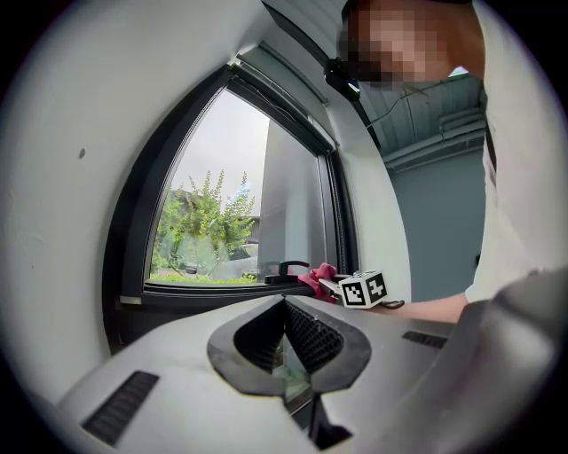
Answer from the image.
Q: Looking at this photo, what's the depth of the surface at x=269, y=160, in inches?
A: 20.3 inches
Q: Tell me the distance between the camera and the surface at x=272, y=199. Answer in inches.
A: 19.7 inches
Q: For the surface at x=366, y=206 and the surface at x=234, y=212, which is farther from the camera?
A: the surface at x=366, y=206
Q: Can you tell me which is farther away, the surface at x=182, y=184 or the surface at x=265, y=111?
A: the surface at x=265, y=111
